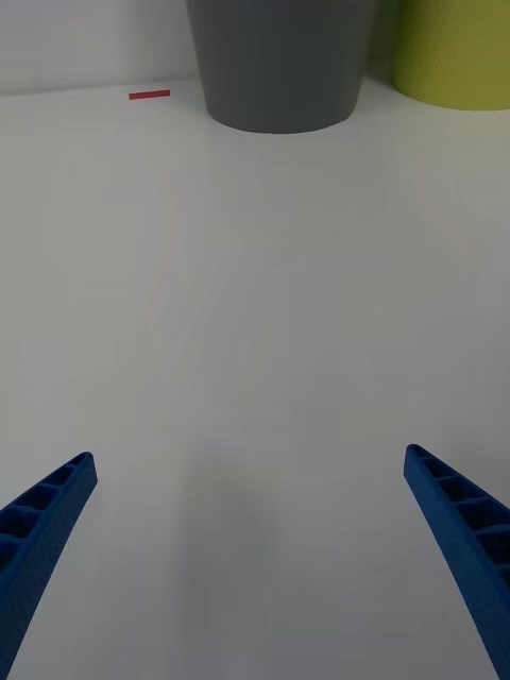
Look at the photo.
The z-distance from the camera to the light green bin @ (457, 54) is 37.9 centimetres.
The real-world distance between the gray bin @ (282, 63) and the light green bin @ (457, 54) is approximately 17.2 centimetres.
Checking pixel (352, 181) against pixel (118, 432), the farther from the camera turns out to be pixel (352, 181).
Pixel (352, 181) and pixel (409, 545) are 26.6 centimetres apart.
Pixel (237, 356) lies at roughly 21.0 centimetres from the camera.
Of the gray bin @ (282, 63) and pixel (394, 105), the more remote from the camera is pixel (394, 105).
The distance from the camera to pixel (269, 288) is 24.4 centimetres.
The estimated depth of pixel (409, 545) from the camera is 15.0 centimetres.
